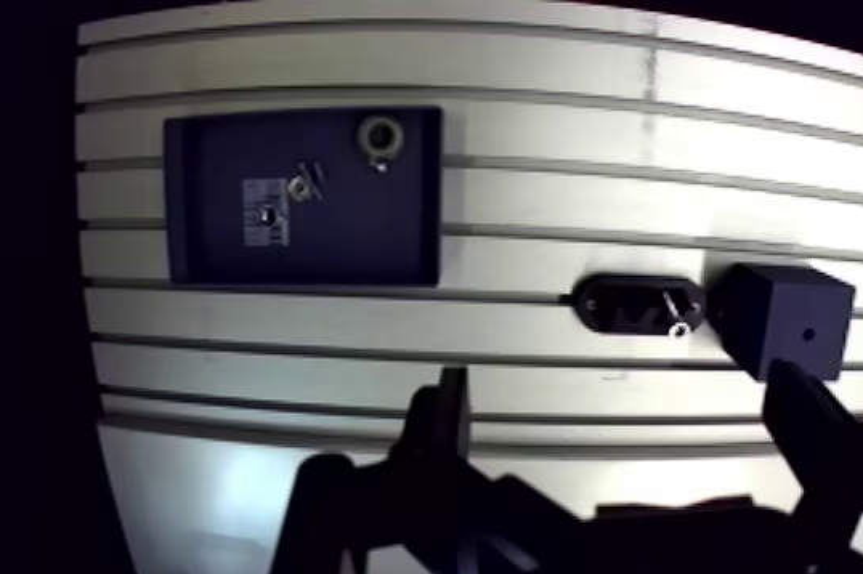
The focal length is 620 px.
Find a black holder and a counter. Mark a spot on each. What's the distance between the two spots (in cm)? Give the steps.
Black holder: pixel (615, 302), depth ≈ 45.3 cm
Counter: pixel (525, 209), depth ≈ 44.8 cm
Gap across the image ≈ 9.5 cm
Depth gap = 45.3 - 44.8 = 0.5 cm
Total distance = √(gap across the image² + depth gap²) = √(9.5² + 0.5²) = 9.5 cm
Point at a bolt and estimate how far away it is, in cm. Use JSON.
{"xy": [676, 318], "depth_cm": 45.1}
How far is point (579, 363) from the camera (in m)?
0.486
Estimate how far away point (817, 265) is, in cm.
47.1
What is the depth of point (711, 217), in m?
0.456
